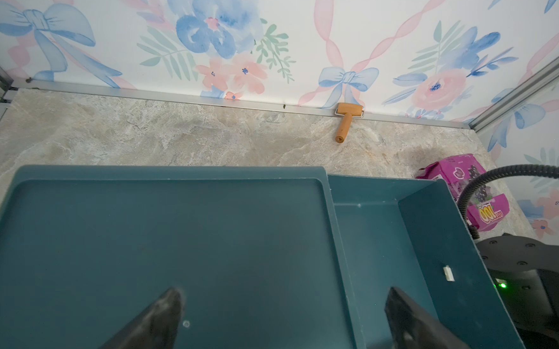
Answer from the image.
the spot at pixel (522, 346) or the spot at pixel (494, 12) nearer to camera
The spot at pixel (522, 346)
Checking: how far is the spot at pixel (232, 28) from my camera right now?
385 mm
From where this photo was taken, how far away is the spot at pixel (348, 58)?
455 mm
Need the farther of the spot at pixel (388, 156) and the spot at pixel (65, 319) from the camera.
The spot at pixel (388, 156)
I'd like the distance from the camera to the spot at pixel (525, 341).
196 mm
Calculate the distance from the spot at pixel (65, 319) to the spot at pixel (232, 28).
417 mm
